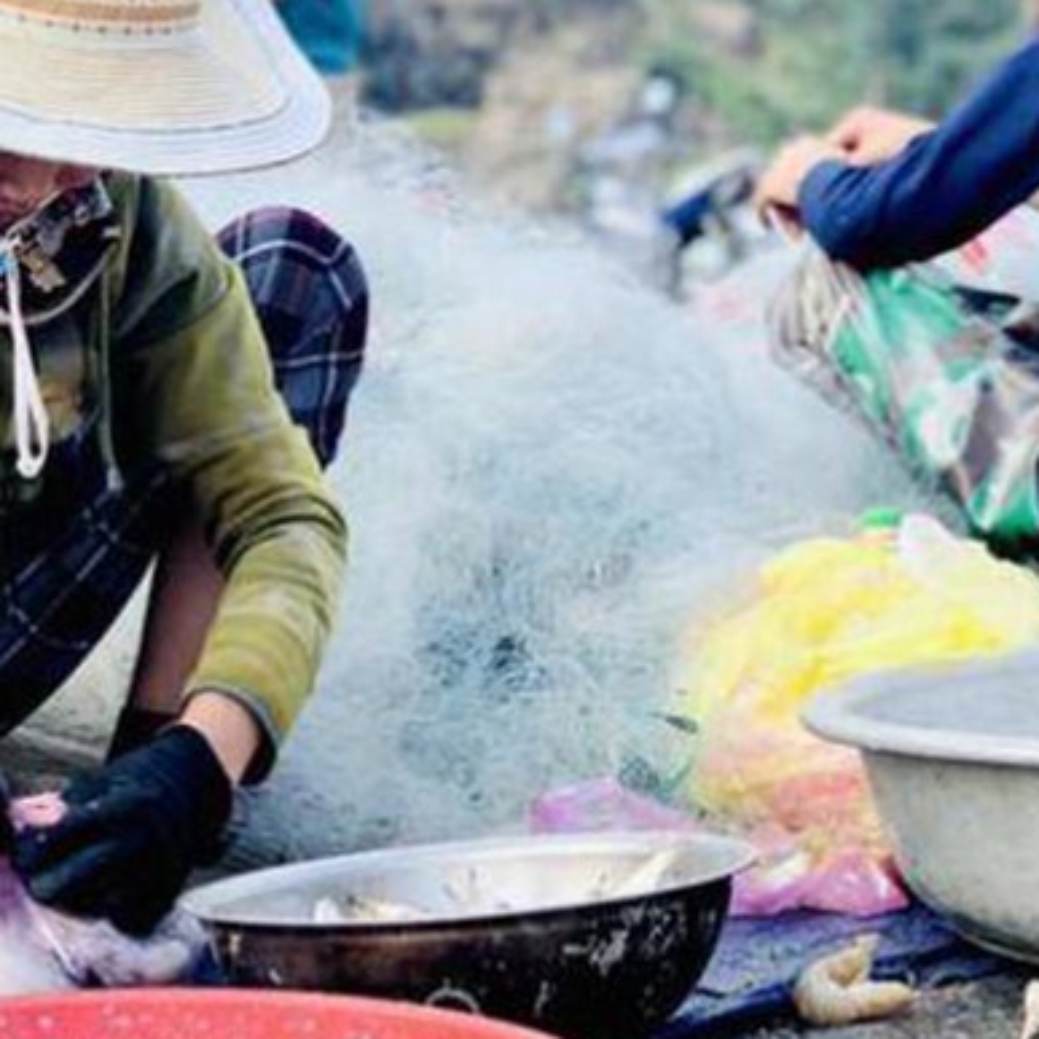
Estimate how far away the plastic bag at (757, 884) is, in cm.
303.1
